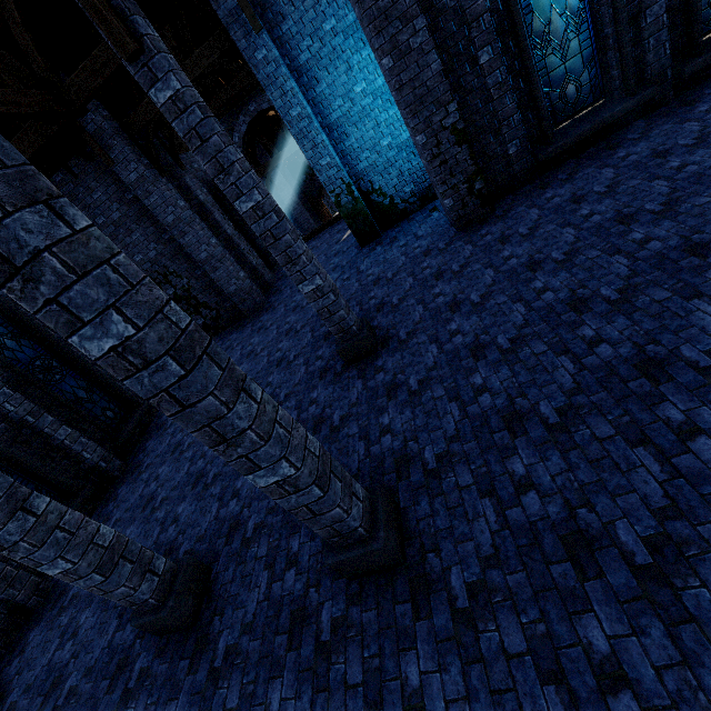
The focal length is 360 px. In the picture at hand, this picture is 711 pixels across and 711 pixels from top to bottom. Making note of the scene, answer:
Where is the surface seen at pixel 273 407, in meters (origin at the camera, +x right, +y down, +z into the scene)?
(-0.70, 0.44, 3.06)

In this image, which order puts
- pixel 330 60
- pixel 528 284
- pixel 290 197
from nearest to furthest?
pixel 528 284
pixel 330 60
pixel 290 197

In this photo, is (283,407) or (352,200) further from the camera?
(352,200)

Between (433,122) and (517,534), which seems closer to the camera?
(517,534)

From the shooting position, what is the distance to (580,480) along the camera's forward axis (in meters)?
3.41

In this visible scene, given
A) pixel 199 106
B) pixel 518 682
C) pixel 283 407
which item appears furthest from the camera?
pixel 283 407

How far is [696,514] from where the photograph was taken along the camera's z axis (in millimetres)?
2793

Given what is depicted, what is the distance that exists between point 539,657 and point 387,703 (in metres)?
1.33

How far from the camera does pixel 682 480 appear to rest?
299cm

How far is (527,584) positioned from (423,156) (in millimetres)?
8250

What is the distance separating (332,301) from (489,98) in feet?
19.5

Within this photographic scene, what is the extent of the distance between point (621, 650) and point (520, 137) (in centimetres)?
936

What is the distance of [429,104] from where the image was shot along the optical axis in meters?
7.52

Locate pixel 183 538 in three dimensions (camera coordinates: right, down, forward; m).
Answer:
(-2.96, 3.15, 6.13)

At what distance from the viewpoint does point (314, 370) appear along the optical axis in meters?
7.91

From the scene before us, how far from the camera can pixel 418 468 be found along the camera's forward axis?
4.53m

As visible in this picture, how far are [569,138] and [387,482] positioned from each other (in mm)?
8566

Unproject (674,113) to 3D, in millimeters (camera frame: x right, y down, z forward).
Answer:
(6668, -5045, 7422)

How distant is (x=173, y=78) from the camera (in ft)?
15.3

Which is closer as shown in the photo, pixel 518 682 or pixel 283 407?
pixel 518 682

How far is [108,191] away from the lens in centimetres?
1164

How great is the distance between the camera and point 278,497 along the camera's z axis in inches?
125

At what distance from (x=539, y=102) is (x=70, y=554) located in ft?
36.5
